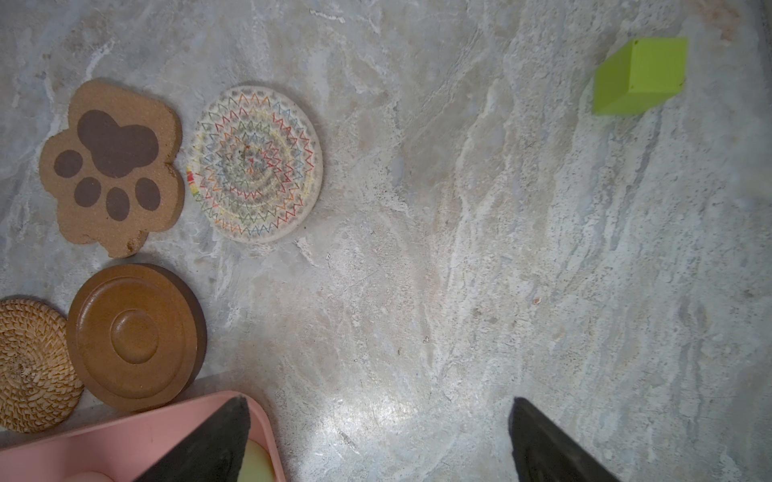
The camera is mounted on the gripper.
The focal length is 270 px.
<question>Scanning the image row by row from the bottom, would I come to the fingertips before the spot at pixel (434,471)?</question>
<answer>No.</answer>
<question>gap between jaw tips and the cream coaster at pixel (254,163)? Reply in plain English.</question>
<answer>The gap from the gripper tips to the cream coaster at pixel (254,163) is around 0.187 meters.</answer>
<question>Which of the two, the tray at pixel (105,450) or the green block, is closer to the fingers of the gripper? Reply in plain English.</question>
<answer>Of the tray and the green block, the manipulator's fingertips sit nearer to the green block.</answer>
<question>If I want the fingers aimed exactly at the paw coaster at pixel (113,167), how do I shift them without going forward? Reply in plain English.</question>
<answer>The alignment correction needed for the paw coaster at pixel (113,167) in the end effector's frame is 0.210 meters to the left and 0.050 meters up.</answer>
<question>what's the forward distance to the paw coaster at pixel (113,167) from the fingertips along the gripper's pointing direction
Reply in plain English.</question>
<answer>Projected onto the approach axis, the distance from the fingertips to the paw coaster at pixel (113,167) comes to 0.159 meters.</answer>
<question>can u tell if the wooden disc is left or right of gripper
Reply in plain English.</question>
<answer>With the gripper as reference, the wooden disc sits to the left.</answer>
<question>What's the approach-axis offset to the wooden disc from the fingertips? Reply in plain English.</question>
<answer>The approach-axis offset between the TCP and the wooden disc is 0.108 meters.</answer>
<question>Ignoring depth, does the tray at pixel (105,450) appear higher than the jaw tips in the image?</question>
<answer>No.</answer>
